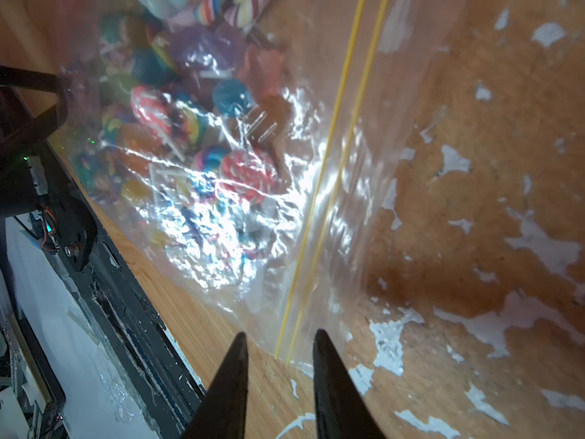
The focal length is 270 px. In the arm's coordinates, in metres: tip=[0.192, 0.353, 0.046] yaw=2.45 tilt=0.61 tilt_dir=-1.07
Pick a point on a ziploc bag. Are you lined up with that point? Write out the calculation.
Ziploc bag: pixel (312, 31)
Where the gripper would land if lowered vertically: (322, 297)
Gap right in the picture ≈ -0.007 m
Gap up in the picture ≈ 0.102 m
Picture right, in the arm's axes = (cos(yaw), sin(yaw)) = (cos(2.45), sin(2.45)) = (-0.770, 0.638)
Picture up, in the arm's axes = (-sin(yaw), cos(yaw)) = (-0.638, -0.770)
Move = gap right * picture right + gap up * picture up = -0.007 * (-0.770, 0.638) + 0.102 * (-0.638, -0.770) = (-0.060, -0.083) m
New position = tip + move = (0.192, 0.353) + (-0.060, -0.083) = (0.132, 0.270) m
Length of the move = sqrt((-0.060)^2 + (-0.083)^2) = 0.102 m
Lined up (within 0.02 m)? 0.102 >= 0.02, so no
